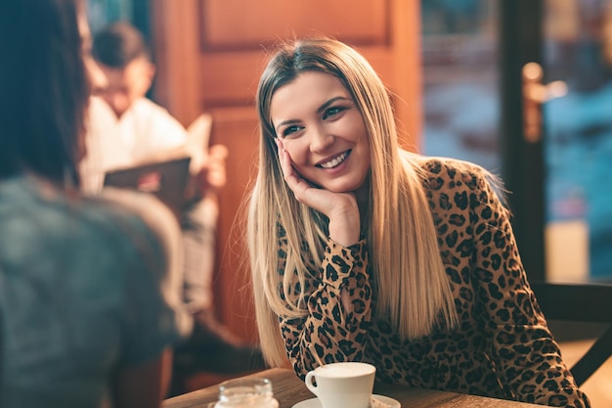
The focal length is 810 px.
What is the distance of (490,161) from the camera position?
4414mm

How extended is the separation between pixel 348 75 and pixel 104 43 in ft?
6.34

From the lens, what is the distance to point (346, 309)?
1.28 m

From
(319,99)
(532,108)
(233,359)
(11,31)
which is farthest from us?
(532,108)

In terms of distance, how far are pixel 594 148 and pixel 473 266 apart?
2.90 m

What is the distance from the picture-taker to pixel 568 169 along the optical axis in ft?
13.1

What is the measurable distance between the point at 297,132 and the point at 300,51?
13 cm

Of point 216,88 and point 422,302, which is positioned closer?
point 422,302

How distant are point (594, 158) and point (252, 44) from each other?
1.91m

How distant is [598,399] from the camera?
304cm

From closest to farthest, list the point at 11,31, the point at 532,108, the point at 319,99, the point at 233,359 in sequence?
1. the point at 11,31
2. the point at 319,99
3. the point at 233,359
4. the point at 532,108

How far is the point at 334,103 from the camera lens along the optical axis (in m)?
1.27

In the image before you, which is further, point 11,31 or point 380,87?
point 380,87

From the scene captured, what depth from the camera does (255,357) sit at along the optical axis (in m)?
3.19

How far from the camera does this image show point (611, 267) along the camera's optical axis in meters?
4.16

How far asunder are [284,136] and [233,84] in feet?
6.33

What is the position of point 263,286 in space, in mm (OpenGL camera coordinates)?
(-71, -137, -1351)

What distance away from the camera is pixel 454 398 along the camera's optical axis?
115 cm

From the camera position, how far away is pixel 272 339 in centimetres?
142

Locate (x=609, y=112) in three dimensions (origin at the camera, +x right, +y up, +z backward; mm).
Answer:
(1502, 455, -3996)

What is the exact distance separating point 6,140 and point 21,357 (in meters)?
0.18

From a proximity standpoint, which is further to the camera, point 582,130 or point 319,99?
point 582,130

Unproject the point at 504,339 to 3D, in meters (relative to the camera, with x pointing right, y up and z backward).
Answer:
(0.33, -0.23, -1.35)
